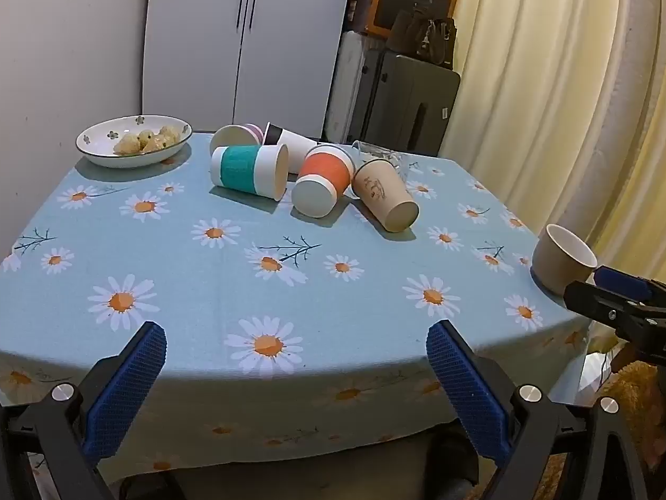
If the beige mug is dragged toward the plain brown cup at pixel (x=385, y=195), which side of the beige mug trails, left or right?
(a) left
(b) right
b
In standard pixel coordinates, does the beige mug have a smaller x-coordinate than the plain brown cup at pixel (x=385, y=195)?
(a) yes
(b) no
b
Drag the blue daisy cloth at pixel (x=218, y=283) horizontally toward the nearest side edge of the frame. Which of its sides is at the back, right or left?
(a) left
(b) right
b
